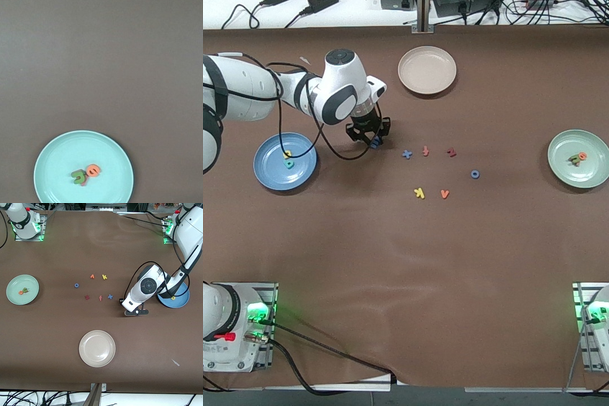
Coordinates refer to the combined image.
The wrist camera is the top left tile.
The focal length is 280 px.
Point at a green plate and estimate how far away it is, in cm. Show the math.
Pixel: (54, 198)
Edges: (33, 178), (133, 178)
Span in pixels = 133 - 33 = 100 px
True span ≈ 20.0 cm
Depth = focal length × true span / span in pixels = 280 × 20.0 / 100 = 56.0 cm
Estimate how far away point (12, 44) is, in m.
0.537
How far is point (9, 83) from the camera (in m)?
0.551
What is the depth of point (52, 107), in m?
0.556
